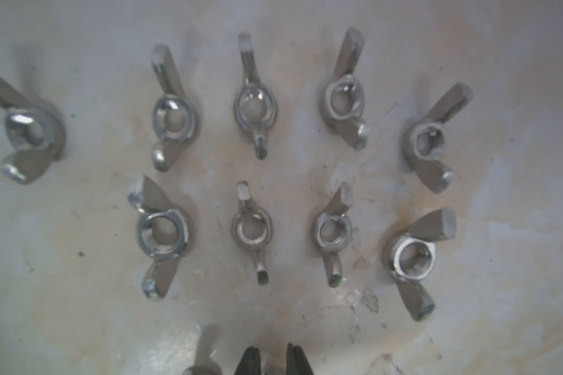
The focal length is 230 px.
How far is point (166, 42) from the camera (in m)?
0.080
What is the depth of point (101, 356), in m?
0.095
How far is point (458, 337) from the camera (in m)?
0.104
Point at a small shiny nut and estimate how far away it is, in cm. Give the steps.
Pixel: (413, 270)
Edges: (386, 251), (433, 265)
Span in pixels = sqrt((433 - 386)^2 + (265 - 251)^2) = 49 px
True span ≈ 2.0 cm
Depth = focal length * true span / span in pixels = 230 * 2.0 / 49 = 9.4 cm
